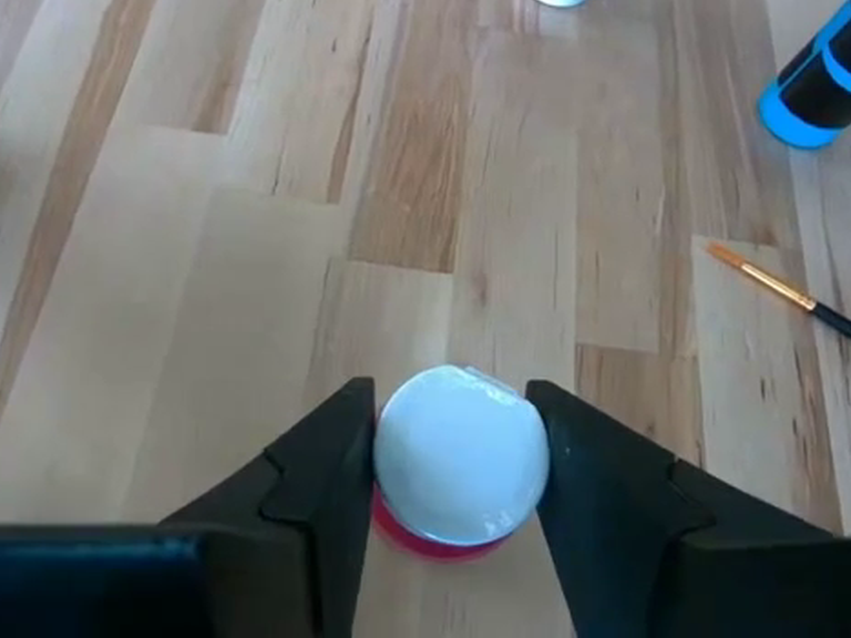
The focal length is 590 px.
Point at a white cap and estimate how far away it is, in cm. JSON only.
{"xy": [461, 443], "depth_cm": 8.6}
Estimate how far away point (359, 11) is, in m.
0.250
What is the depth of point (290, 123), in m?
0.227
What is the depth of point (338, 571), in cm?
7.4
